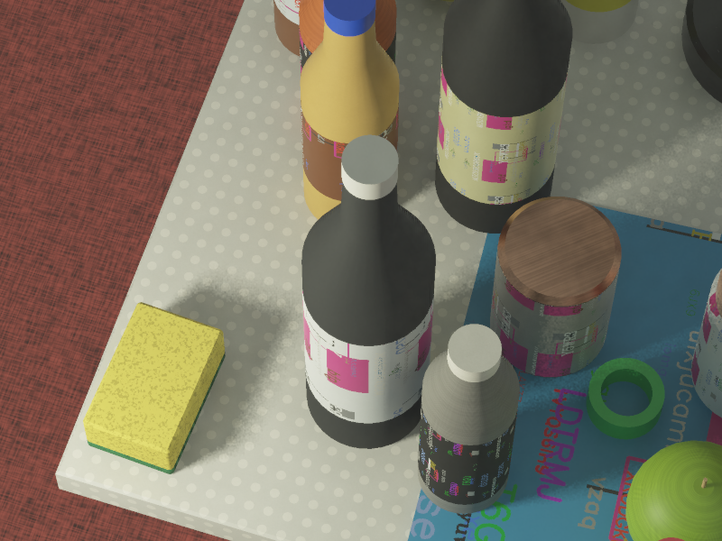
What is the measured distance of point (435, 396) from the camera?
1.557 metres

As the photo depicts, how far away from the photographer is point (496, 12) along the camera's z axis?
156.0 centimetres

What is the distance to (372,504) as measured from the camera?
5.497ft

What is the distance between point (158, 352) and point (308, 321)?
140 millimetres

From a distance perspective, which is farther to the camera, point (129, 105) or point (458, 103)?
point (129, 105)

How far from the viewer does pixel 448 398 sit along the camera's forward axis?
154.9 cm

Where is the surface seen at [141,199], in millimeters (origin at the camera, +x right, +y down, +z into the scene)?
(-216, -70, 2690)

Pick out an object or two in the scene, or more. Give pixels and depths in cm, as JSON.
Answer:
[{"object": "bottle", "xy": [367, 305], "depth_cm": 151.9}]

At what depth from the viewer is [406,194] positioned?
5.815ft

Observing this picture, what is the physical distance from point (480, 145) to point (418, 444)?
191mm

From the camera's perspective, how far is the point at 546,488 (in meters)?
1.678

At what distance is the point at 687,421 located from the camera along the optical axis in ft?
5.573

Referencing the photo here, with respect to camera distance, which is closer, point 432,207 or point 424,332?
point 424,332

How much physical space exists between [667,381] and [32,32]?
4.033ft

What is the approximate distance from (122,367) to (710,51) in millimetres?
438

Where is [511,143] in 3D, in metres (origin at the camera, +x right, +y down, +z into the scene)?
(0.091, -0.077, 1.653)

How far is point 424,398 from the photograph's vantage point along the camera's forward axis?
5.144 ft

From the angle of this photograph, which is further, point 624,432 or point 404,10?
point 404,10
